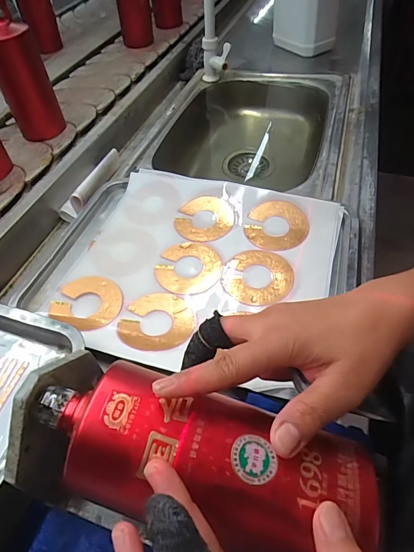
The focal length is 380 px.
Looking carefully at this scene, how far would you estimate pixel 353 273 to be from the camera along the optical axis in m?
0.425

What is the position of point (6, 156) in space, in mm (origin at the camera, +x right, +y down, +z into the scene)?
(-334, -198, 604)

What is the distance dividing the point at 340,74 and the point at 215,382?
2.652 ft

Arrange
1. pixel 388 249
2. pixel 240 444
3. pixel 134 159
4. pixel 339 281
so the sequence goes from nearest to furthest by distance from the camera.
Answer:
1. pixel 240 444
2. pixel 339 281
3. pixel 134 159
4. pixel 388 249

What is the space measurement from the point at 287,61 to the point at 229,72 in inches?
8.70

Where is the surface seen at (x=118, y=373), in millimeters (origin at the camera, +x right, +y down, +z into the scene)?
(-59, 64, 257)

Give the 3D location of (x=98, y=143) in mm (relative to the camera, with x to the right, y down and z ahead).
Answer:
(-196, -239, 653)

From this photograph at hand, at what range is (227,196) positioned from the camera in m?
0.545

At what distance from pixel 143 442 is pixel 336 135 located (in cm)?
59.2

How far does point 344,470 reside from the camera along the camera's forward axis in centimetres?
22.9

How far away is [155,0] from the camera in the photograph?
95.8 centimetres

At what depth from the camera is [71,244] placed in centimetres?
51.8

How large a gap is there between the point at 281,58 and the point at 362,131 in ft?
1.497

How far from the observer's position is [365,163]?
57.6 cm

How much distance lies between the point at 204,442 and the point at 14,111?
67.7 cm

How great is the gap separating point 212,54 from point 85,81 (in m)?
0.298

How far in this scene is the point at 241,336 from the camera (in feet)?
0.896

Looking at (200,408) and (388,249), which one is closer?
(200,408)

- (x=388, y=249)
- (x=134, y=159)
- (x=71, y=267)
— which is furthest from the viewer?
(x=388, y=249)

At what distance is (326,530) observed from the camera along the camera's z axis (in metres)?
0.197

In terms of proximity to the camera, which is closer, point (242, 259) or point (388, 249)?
point (242, 259)

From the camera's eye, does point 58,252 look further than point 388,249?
No

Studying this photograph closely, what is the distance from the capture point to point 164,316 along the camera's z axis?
0.430m
